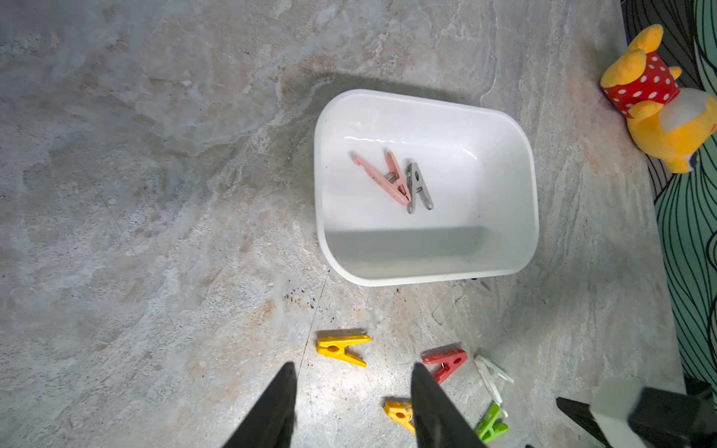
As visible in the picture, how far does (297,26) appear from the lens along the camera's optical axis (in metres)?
0.283

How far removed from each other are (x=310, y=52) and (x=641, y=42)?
50.5 cm

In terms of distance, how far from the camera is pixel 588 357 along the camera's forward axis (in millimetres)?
374

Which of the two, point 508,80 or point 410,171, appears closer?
point 410,171

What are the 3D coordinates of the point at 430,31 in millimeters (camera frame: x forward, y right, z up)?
(338, 103, 249)

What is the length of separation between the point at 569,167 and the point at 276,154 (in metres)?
0.443

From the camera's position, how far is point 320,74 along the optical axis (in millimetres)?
287

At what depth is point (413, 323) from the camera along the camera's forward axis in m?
0.296

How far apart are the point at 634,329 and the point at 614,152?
0.916ft

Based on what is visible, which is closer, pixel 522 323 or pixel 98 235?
pixel 98 235

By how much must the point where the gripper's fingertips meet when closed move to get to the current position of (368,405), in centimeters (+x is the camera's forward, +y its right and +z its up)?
(17.7, 1.5, -12.9)

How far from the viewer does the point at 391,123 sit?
27.4cm

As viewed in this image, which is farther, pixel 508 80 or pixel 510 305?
pixel 508 80

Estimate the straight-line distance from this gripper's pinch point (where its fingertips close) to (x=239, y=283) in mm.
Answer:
186

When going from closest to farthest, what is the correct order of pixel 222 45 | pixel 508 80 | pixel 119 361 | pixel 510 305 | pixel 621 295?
pixel 119 361, pixel 222 45, pixel 510 305, pixel 508 80, pixel 621 295

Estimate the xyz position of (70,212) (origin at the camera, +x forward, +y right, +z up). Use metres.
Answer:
(0.211, -0.239, 0.013)

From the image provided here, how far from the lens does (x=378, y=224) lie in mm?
290

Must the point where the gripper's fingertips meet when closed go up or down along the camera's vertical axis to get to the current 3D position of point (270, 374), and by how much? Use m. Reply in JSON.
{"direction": "down", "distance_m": 0.083}

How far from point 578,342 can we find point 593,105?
0.366m

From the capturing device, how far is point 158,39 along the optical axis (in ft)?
0.789

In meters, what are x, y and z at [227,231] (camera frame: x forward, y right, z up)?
(0.245, -0.123, -0.003)

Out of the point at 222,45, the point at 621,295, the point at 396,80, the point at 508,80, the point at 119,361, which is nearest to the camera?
the point at 119,361

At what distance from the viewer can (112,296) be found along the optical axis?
21.5 centimetres

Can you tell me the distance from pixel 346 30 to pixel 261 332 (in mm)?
333

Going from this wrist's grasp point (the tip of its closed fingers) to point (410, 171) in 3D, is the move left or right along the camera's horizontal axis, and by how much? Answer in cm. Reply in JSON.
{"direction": "right", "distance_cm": 6.8}

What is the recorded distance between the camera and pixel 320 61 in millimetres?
288

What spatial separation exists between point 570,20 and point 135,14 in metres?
0.620
